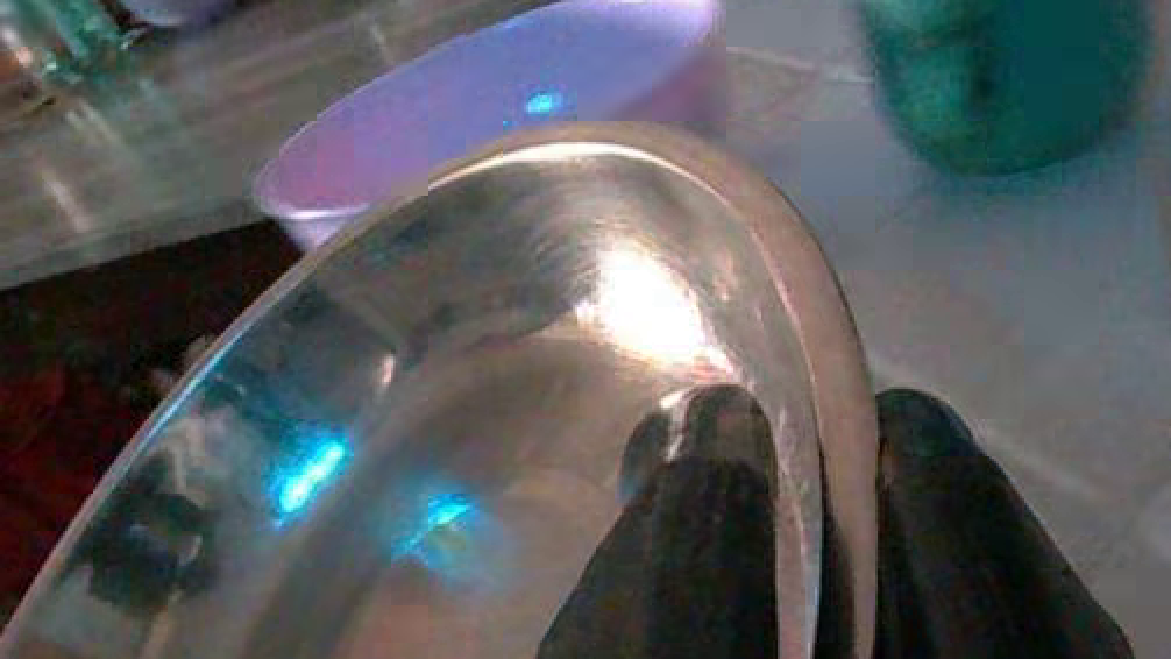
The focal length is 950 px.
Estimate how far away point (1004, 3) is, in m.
0.215
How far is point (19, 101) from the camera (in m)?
0.900
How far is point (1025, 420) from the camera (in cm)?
18.8
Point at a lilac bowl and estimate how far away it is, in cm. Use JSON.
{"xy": [471, 80], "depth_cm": 32.9}
